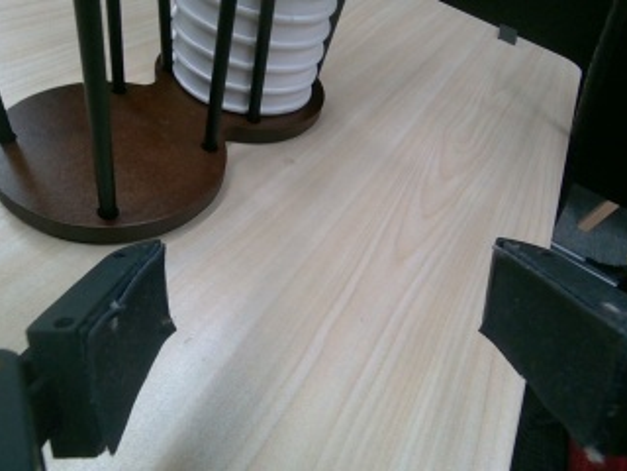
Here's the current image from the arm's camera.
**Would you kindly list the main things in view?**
There is a brown holder with dark upright rods, a stack of white ridged items that look like cups, a pale table, and two dark gripper fingers.

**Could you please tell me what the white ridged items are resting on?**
The dark brown base

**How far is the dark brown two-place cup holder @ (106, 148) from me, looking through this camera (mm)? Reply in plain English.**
Along the camera's viewing axis, the dark brown two-place cup holder @ (106, 148) is 141 mm out.

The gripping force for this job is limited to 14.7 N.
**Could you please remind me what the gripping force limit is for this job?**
The gripping force limit is 14.7 N.

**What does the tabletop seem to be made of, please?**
It seems to be made of light-coloured wood or a wood-effect laminate.

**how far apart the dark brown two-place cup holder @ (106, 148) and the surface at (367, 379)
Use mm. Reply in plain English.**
The Euclidean distance from the dark brown two-place cup holder @ (106, 148) to the surface at (367, 379) measures 129 mm.

